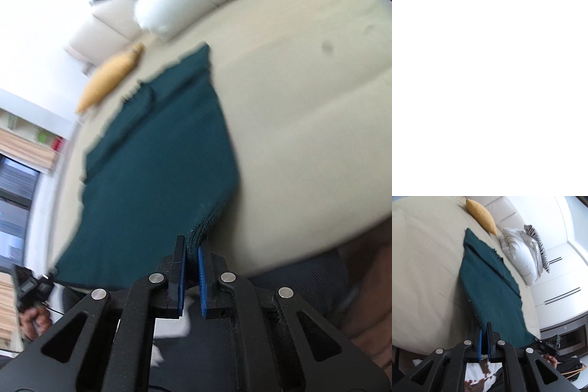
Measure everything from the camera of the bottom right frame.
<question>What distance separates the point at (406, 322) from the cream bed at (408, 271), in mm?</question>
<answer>~81 mm.</answer>
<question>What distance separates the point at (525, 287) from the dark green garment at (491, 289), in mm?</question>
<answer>~759 mm.</answer>
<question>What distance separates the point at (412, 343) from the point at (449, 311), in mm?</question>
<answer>~88 mm.</answer>
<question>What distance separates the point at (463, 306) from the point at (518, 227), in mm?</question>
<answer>~1912 mm.</answer>
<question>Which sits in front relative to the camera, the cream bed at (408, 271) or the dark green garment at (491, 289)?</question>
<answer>The cream bed.</answer>
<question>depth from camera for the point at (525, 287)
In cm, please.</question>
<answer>~95.6 cm.</answer>
